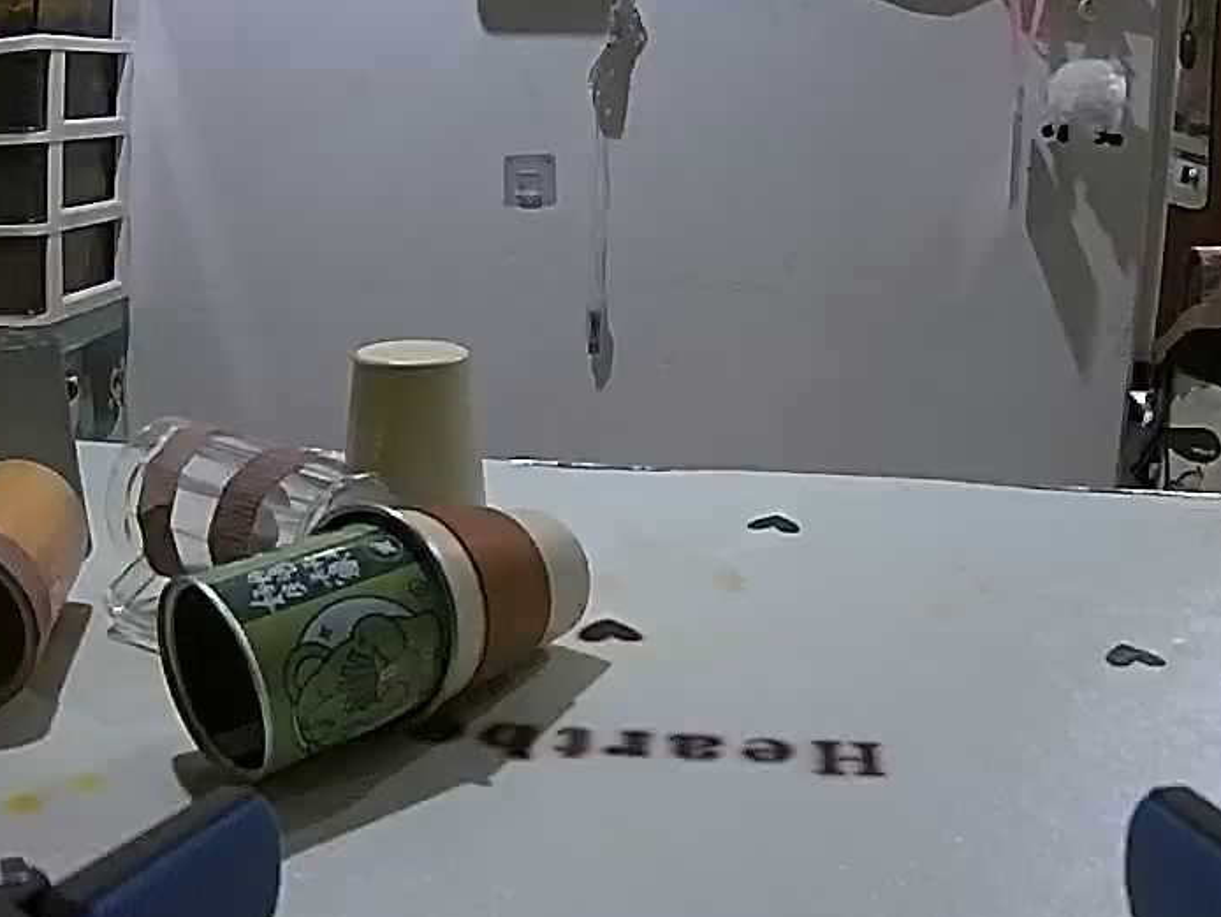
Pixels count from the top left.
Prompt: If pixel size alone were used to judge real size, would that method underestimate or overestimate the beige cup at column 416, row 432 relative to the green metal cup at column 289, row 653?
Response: underestimate

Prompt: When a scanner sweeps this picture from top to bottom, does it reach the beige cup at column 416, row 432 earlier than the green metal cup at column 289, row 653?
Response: yes

